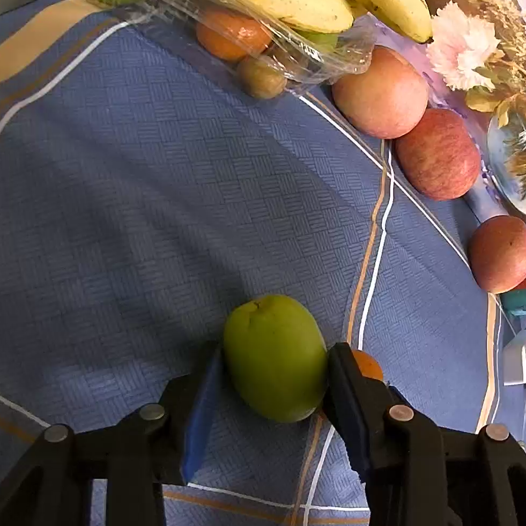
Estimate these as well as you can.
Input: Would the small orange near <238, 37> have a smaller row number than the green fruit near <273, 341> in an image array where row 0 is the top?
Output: yes
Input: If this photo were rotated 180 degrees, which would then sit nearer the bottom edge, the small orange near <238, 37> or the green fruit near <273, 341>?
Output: the small orange
